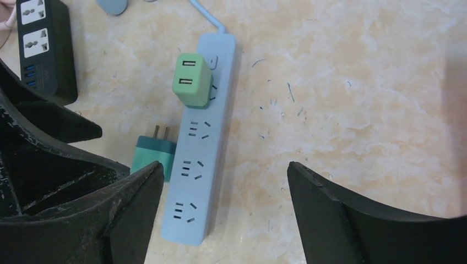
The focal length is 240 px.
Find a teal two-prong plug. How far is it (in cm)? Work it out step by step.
Position in the image: (155, 149)
Edge pixels: (135, 147), (173, 156)
Size in the image = sqrt((173 - 135)**2 + (156 - 147)**2) = 39 px
Real size ~ 4.3 cm
Depth = focal length * real size / size in the image = 240 * 4.3 / 39 = 26.5 cm
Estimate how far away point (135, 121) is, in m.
0.294
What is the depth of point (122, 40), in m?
0.322
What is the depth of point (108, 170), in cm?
18.8
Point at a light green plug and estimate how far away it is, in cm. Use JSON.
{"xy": [191, 84], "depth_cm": 21.3}
